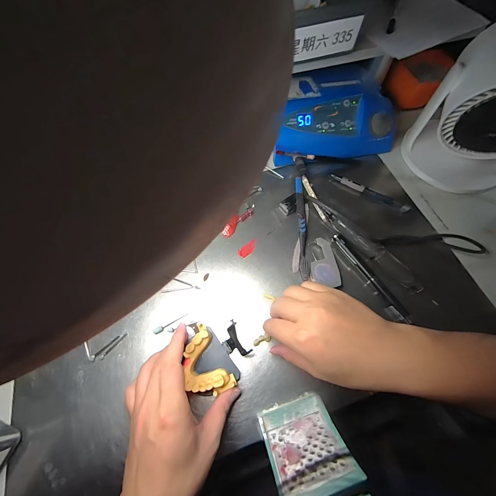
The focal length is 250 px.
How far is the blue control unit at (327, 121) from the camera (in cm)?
44.5
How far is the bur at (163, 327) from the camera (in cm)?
31.9
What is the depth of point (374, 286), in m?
0.339
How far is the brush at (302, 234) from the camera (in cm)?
37.6
